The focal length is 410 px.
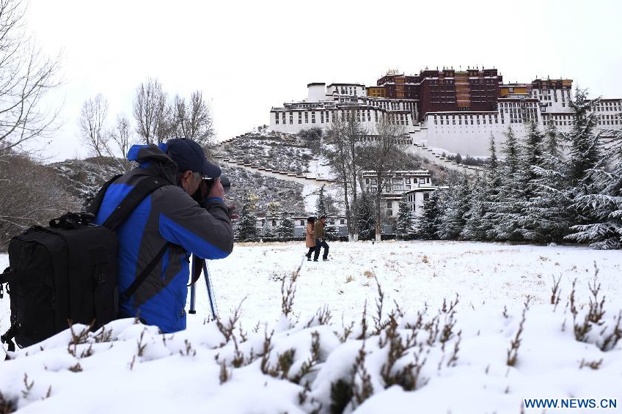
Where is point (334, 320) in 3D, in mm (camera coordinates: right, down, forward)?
(360, 1768, 6438)

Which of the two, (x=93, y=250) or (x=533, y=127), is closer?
(x=93, y=250)

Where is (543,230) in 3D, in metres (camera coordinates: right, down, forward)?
(14.30, 1.44, 25.42)

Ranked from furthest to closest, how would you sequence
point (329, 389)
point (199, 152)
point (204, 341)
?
point (199, 152), point (204, 341), point (329, 389)

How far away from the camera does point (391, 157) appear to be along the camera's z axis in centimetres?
3828

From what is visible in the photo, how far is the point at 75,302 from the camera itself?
7.15 feet

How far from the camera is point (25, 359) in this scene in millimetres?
1616

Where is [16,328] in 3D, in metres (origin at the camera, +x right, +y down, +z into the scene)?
(-1.55, 0.64, 2.16)

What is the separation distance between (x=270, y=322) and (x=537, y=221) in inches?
921

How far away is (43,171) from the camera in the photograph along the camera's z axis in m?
35.4

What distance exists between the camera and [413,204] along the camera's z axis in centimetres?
7610

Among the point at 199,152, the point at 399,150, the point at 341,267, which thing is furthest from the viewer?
the point at 399,150

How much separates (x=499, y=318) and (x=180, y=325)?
1.88 metres

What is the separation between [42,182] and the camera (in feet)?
84.2

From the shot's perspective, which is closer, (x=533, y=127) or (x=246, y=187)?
(x=533, y=127)

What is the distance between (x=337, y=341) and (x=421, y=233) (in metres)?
50.3

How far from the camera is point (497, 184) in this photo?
3610 cm

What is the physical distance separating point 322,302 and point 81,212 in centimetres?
606

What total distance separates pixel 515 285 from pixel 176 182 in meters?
9.63

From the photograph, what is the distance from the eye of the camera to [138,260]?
8.07ft

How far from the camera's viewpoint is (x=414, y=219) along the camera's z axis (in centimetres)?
5713

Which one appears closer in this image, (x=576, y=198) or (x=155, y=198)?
(x=155, y=198)

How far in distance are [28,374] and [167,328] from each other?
104cm
